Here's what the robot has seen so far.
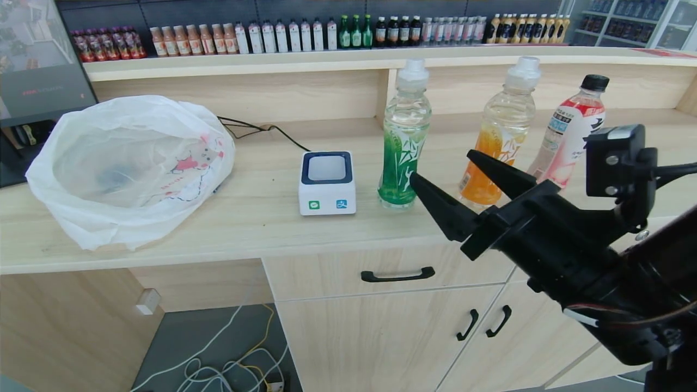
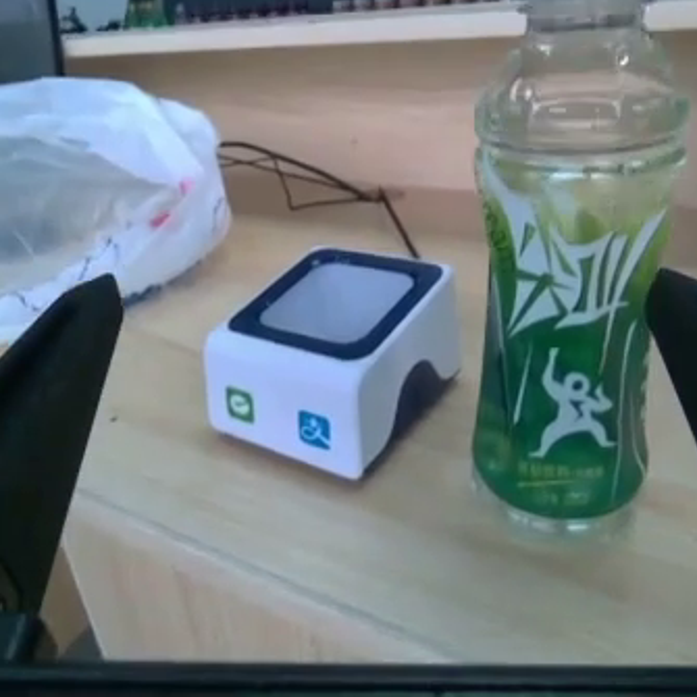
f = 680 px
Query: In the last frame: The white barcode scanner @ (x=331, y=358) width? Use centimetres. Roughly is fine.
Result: 13
